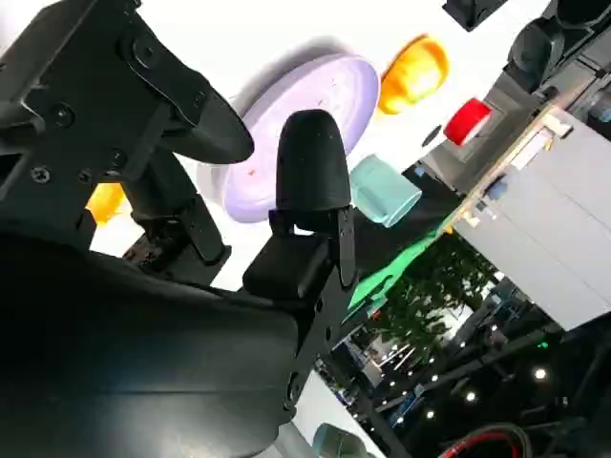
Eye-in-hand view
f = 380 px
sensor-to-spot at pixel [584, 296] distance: 2.24 metres
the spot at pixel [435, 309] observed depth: 4.28 metres
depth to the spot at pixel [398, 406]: 5.12 metres
